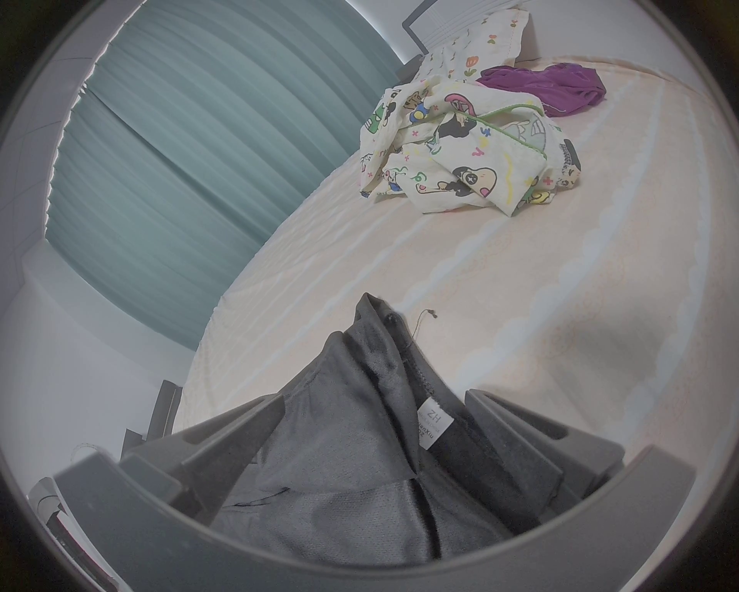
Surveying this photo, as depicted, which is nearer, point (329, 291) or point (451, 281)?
point (451, 281)

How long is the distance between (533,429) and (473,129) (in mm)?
219

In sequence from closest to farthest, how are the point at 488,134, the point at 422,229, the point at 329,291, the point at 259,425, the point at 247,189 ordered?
the point at 259,425, the point at 488,134, the point at 422,229, the point at 329,291, the point at 247,189

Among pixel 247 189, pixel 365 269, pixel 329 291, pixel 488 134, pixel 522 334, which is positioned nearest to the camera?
pixel 522 334

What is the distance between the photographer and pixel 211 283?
4.919 feet

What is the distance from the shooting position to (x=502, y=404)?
66 mm

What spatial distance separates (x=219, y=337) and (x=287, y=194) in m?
1.08

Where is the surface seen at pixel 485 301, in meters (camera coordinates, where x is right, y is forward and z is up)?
(0.077, 0.120, -0.003)

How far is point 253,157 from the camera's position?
1.04 m

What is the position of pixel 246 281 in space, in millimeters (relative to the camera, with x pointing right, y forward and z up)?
(-531, 784, 66)

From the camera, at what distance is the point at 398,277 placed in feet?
0.61

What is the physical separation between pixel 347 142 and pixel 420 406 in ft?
5.01

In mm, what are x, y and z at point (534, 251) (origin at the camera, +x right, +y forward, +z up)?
(115, 111, 31)

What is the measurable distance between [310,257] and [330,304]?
177 mm

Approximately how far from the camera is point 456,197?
16.5 centimetres

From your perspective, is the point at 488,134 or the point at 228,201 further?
the point at 228,201

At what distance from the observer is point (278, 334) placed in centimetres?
29.0

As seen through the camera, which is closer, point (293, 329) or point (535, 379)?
point (535, 379)

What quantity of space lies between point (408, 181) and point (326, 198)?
1.643ft

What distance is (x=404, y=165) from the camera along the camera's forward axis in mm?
217

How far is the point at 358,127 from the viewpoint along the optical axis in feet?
3.59

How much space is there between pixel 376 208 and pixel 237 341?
42.8cm

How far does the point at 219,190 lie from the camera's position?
3.576ft
